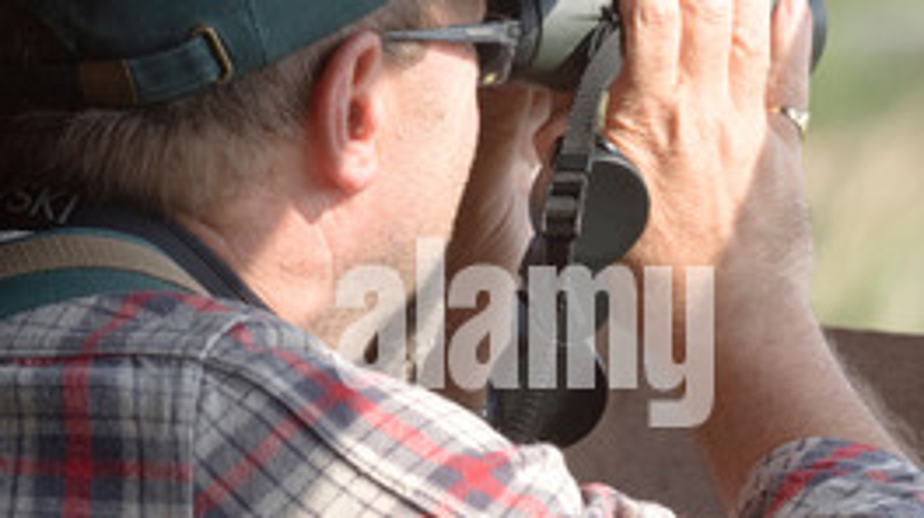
Camera distance of the black binoculars? A rough figure will do. Reply in plain English.
The camera sees the black binoculars at a depth of 157 cm.
If I drew a straight line from the eyeglasses at (481,40) to the black binoculars at (600,8), how long would it be? A rough figure will do. Reply in plain English.
As the crow flies, the eyeglasses at (481,40) to the black binoculars at (600,8) is 7 cm.
